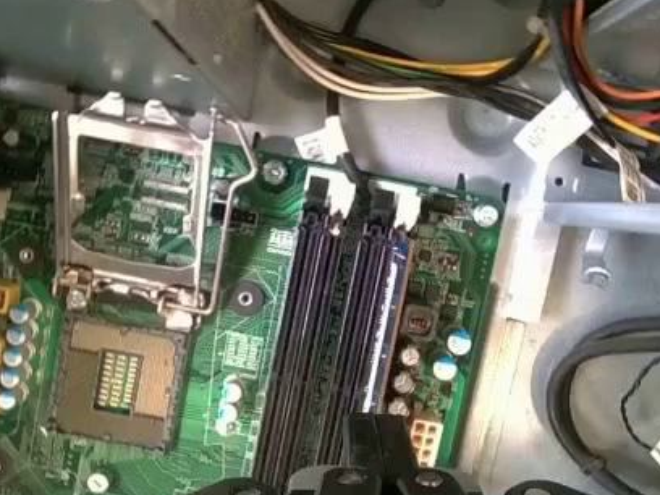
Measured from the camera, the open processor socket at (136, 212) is 21.4 centimetres away.
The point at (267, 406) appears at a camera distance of 21.3 centimetres.
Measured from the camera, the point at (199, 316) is 21.2 centimetres away.
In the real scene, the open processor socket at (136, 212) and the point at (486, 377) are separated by 13.6 centimetres, point to point.
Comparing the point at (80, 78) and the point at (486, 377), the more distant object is the point at (486, 377).
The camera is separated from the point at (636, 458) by 23.7 centimetres.
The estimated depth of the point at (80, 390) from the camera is 21.5 centimetres.
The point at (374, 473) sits 12.7 centimetres from the camera.
